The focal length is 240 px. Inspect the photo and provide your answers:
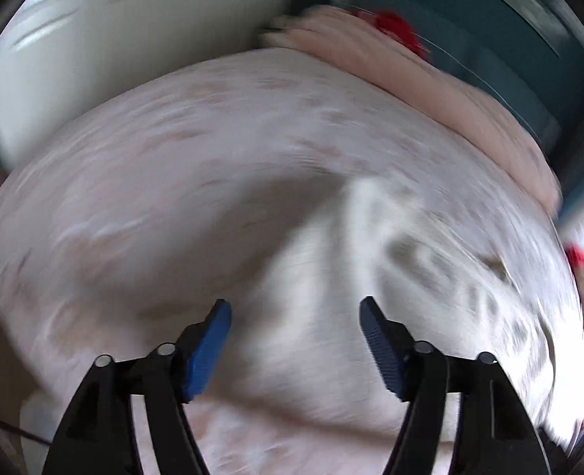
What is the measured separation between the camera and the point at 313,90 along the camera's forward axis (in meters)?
0.46

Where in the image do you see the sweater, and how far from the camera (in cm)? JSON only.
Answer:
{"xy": [333, 296], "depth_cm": 17.6}

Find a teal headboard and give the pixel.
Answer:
(528,43)

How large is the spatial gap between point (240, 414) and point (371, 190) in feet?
0.83

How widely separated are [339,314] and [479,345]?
0.588 ft

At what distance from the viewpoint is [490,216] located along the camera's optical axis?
1.304 feet

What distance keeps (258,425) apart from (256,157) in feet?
0.83

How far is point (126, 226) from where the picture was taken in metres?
0.16

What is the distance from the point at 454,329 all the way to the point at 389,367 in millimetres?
175

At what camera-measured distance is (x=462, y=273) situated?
234 mm

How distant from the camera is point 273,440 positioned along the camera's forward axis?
104 mm

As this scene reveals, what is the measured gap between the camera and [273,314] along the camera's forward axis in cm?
15.4

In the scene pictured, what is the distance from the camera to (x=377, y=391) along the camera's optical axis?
13.7cm

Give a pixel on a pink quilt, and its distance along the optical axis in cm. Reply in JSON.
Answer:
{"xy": [431, 86], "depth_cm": 62.7}

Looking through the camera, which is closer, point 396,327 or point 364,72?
point 396,327

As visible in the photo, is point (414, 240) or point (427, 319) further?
point (414, 240)

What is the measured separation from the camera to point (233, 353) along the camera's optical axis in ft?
0.43

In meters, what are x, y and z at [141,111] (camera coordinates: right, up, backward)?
(-0.209, 0.175, -0.250)

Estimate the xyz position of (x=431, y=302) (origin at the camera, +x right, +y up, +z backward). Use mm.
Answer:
(133, -62, -196)

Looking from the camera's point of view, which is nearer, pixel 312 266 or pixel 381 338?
pixel 381 338
